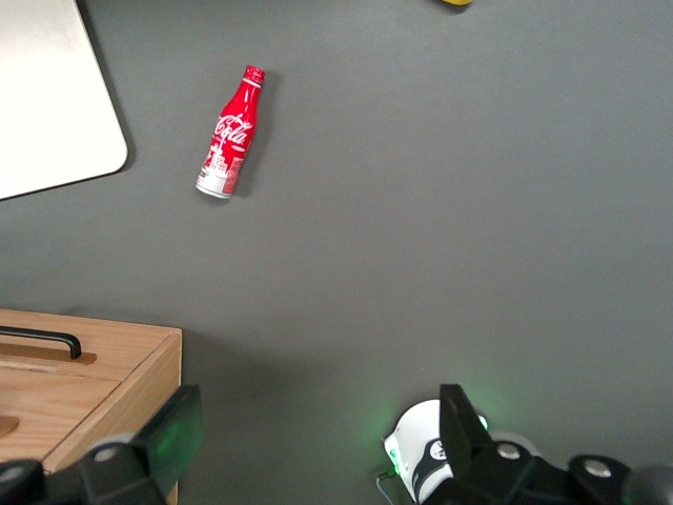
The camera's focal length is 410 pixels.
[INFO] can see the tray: true
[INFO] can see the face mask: false
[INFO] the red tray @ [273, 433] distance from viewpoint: not found
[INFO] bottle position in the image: [231, 133]
